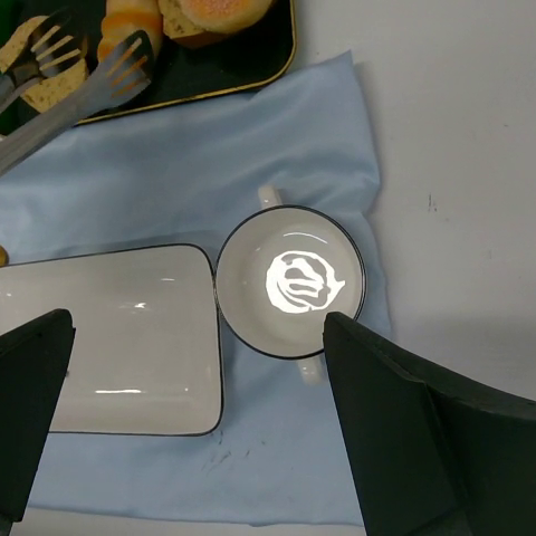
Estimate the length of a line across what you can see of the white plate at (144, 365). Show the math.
True size ≈ 15.3 cm
Edges: (90, 256), (104, 433)
Size in the image = sqrt((104 - 90)^2 + (433 - 256)^2) = 178 px
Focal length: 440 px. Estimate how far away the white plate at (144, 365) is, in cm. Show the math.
Distance = focal length * true size / size in the image = 440 * 15.3 / 178 = 37.8 cm
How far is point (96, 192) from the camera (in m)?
0.413
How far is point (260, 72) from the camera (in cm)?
36.9
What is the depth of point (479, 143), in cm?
31.7
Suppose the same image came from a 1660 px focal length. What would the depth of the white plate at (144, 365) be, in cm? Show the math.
Distance = focal length * true size / size in the image = 1660 * 15.3 / 178 = 142.7 cm
